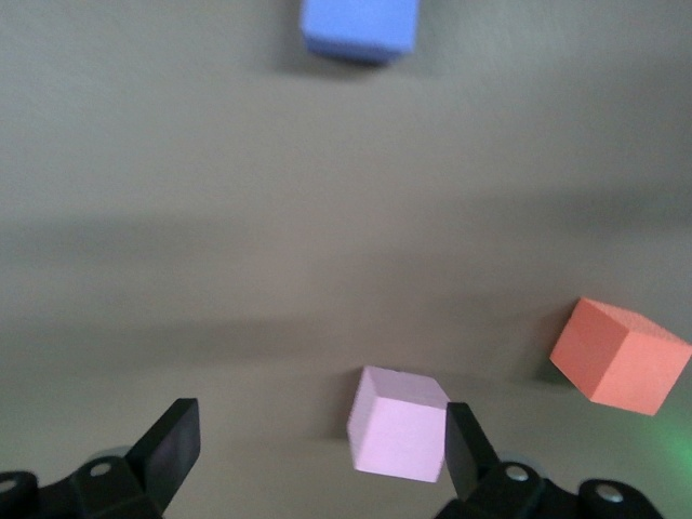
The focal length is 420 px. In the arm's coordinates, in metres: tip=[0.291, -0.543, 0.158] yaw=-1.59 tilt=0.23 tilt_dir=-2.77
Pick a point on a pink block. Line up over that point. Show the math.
Pink block: at (400, 408)
Going straight down, the gripper lands at: (316, 282)
Offset right in the picture ≈ 0.053 m
Offset up in the picture ≈ -0.073 m
Picture right, in the arm's axes = (cos(yaw), sin(yaw)) = (cos(-1.59), sin(-1.59)) = (-0.019, -1.000)
Picture up, in the arm's axes = (-sin(yaw), cos(yaw)) = (1.000, -0.019)
Move = offset right × picture right + offset up × picture up = 0.053 × (-0.019, -1.000) + (-0.073) × (1.000, -0.019) = (-0.074, -0.052) m
Goal = tip + move = (0.291, -0.543) + (-0.074, -0.052) = (0.217, -0.595) m
Length of the move = √((-0.074)² + (-0.052)²) = 0.090 m
Lined up before the move (within 0.02 m)? 0.090 ≥ 0.02, so no
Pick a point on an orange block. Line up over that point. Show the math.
Orange block: at (621, 359)
Going straight down, the gripper lands at: (316, 282)
Offset right in the picture ≈ 0.215 m
Offset up in the picture ≈ -0.049 m
Picture right, in the arm's axes = (cos(yaw), sin(yaw)) = (cos(-1.59), sin(-1.59)) = (-0.019, -1.000)
Picture up, in the arm's axes = (-sin(yaw), cos(yaw)) = (1.000, -0.019)
Move = offset right × picture right + offset up × picture up = 0.215 × (-0.019, -1.000) + (-0.049) × (1.000, -0.019) = (-0.053, -0.214) m
Goal = tip + move = (0.291, -0.543) + (-0.053, -0.214) = (0.238, -0.757) m
Length of the move = √((-0.053)² + (-0.214)²) = 0.220 m
Lined up before the move (within 0.02 m)? 0.220 ≥ 0.02, so no
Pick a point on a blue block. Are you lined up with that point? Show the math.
Blue block: at (373, 31)
Going straight down, the gripper lands at: (316, 282)
Offset right in the picture ≈ 0.035 m
Offset up in the picture ≈ 0.160 m
Picture right, in the arm's axes = (cos(yaw), sin(yaw)) = (cos(-1.59), sin(-1.59)) = (-0.019, -1.000)
Picture up, in the arm's axes = (-sin(yaw), cos(yaw)) = (1.000, -0.019)
Move = offset right × picture right + offset up × picture up = 0.035 × (-0.019, -1.000) + 0.160 × (1.000, -0.019) = (0.159, -0.038) m
Goal = tip + move = (0.291, -0.543) + (0.159, -0.038) = (0.450, -0.581) m
Length of the move = √(0.159² + (-0.038)²) = 0.163 m
Lined up (within 0.02 m)? 0.163 ≥ 0.02, so no
